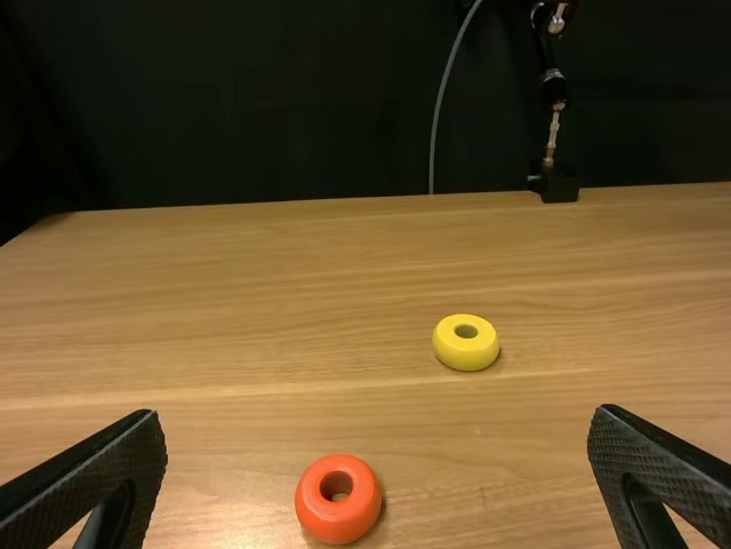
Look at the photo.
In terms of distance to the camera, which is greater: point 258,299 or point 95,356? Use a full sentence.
Between point 258,299 and point 95,356, the more distant from the lens is point 258,299.
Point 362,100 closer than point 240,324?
No
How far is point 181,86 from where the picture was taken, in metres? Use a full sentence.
From the look of it, point 181,86 is 0.622 m from the camera.
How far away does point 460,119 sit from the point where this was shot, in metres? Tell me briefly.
Point 460,119 sits 0.666 m from the camera.
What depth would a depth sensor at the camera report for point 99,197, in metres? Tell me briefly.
The camera is separated from point 99,197 by 0.696 m.
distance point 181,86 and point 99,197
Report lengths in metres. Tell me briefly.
Between point 181,86 and point 99,197, the distance is 0.226 m.
